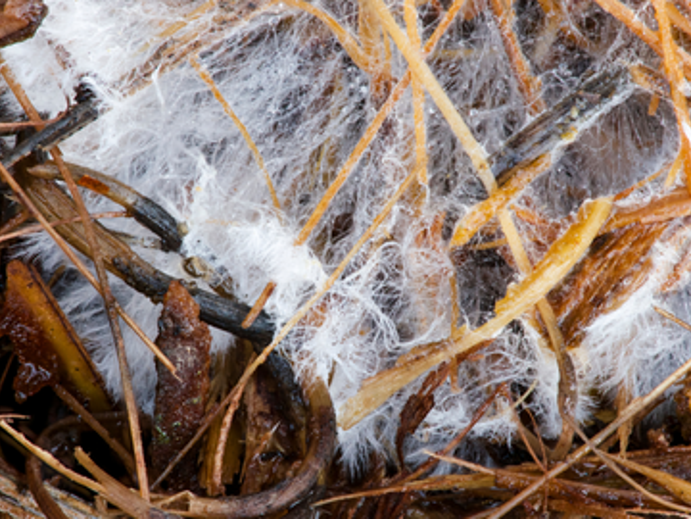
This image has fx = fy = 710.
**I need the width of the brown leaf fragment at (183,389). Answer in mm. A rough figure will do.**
~5 mm.

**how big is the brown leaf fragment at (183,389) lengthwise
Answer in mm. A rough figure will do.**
~20 mm.

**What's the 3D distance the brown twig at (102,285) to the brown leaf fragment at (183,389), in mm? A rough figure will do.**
~13 mm.

